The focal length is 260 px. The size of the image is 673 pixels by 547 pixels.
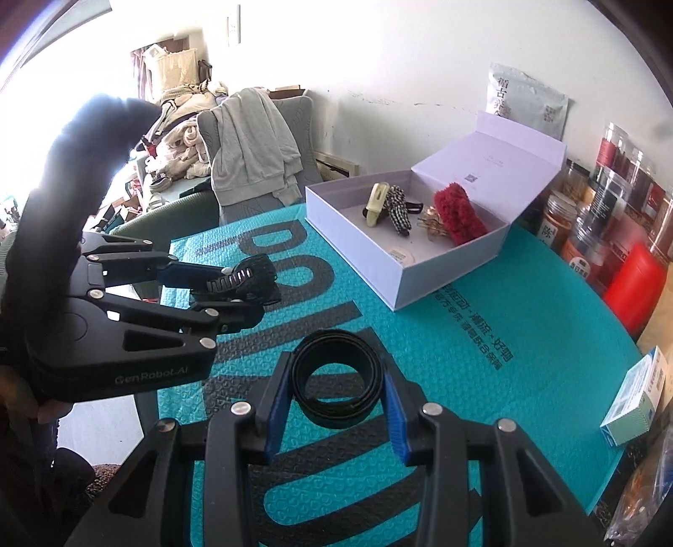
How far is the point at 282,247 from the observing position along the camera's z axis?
1.184ft

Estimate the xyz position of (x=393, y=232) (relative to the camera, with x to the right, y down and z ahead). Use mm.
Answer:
(92, -89, 384)

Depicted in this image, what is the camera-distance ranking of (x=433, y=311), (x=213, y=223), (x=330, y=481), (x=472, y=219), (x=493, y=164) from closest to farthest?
(x=330, y=481), (x=433, y=311), (x=472, y=219), (x=493, y=164), (x=213, y=223)

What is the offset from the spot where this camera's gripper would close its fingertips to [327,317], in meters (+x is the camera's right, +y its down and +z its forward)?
(-0.008, -0.006, 0.141)

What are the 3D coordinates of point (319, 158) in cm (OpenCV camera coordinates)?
(-6.8, -60.0, 107.2)

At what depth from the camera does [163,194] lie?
4.723 ft

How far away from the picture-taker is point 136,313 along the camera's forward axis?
88 mm

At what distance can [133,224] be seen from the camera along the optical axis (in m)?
0.724

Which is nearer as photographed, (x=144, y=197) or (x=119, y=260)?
(x=119, y=260)

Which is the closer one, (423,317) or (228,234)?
(423,317)

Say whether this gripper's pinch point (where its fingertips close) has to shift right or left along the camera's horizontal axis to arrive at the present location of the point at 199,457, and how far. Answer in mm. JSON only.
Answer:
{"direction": "left", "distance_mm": 44}

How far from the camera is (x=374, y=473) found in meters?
0.158

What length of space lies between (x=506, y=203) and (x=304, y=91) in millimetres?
1069

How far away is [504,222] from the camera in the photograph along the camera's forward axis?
317mm

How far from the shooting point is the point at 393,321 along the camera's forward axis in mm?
267

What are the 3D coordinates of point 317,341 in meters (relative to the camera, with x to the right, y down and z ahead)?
(-0.007, 0.023, 0.111)

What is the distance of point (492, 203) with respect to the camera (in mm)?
340

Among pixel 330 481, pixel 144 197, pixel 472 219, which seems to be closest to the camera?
pixel 330 481

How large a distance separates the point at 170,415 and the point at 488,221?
48.2 cm

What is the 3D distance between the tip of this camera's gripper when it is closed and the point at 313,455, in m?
0.102

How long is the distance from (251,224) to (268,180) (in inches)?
21.34

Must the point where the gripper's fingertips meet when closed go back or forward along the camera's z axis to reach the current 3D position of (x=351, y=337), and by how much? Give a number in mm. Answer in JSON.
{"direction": "back", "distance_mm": 18}

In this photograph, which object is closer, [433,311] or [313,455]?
[313,455]

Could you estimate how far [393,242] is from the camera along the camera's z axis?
365 mm

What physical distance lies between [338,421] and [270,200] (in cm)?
93.2

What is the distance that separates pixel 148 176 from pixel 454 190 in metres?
2.383

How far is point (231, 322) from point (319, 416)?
0.078m
